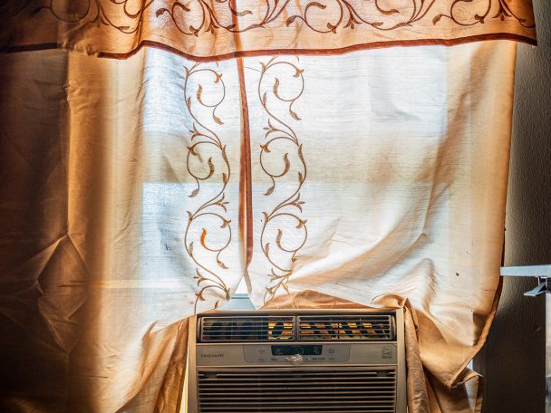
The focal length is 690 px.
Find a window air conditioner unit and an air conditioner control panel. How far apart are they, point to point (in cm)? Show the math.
Window air conditioner unit: at (297, 383), depth ≈ 152.3 cm
Air conditioner control panel: at (296, 353), depth ≈ 152.0 cm
Gap across the image ≈ 6.7 cm
Depth gap = 152.3 - 152.0 = 0.3 cm
Total distance = √(gap across the image² + depth gap²) = √(6.7² + 0.3²) = 6.7 cm
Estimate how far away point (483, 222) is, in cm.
151.7
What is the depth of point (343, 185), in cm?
154.7
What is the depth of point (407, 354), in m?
1.53
